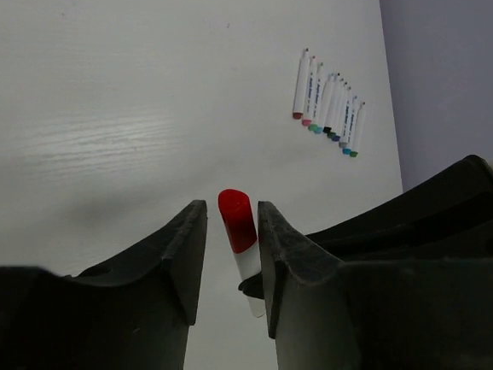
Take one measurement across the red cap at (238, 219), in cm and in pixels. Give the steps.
True size ≈ 1.2 cm
Edge pixels: (225, 224), (251, 215)
Size in pixels = √((251 − 225)² + (224 − 215)²) = 28 px
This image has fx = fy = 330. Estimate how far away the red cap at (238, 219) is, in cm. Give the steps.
Distance = focal length × true size / size in pixels = 330 × 1.2 / 28 = 14.1 cm
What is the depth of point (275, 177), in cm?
43.2
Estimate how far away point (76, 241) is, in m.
0.262
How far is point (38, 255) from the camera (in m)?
0.243
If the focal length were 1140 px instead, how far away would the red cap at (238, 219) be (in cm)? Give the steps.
Distance = focal length × true size / size in pixels = 1140 × 1.2 / 28 = 48.9 cm
